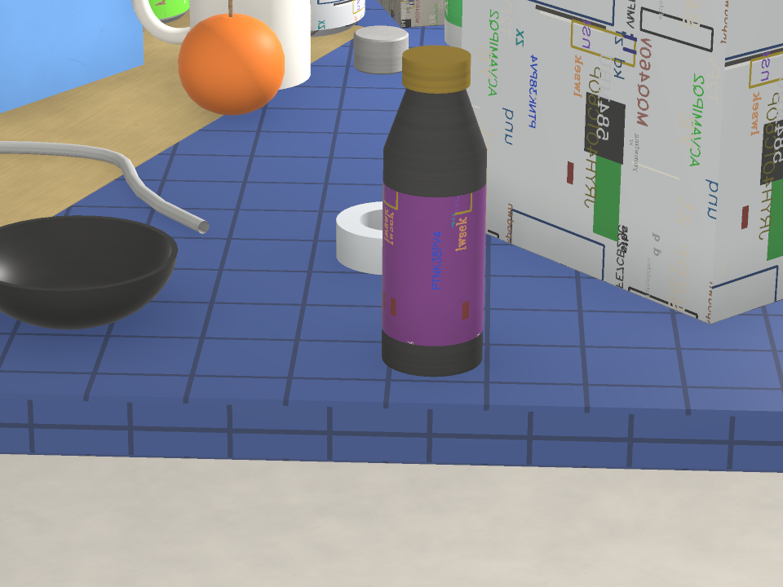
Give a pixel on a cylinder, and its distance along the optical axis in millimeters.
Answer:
[379,49], 1614 millimeters

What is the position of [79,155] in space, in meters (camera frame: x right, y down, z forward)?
(-0.172, -0.076, 1.465)

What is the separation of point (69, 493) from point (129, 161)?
146.6 centimetres

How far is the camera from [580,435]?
3.818 feet

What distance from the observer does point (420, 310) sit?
117.9cm

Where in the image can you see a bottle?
[434, 220]

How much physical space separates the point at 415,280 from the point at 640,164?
149mm

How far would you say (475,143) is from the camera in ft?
3.813

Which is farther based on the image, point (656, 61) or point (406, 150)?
point (656, 61)

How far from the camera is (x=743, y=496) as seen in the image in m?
2.873

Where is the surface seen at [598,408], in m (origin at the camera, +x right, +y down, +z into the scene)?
(0.090, 0.050, 1.160)

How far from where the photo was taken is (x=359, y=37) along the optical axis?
1.619m

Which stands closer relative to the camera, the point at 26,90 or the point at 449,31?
the point at 26,90

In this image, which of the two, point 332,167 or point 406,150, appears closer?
point 406,150

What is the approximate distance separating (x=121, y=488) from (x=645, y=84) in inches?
67.46

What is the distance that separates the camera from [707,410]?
1.159 m

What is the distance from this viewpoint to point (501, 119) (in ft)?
4.367

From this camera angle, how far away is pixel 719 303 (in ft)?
4.099

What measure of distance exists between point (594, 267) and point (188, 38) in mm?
336
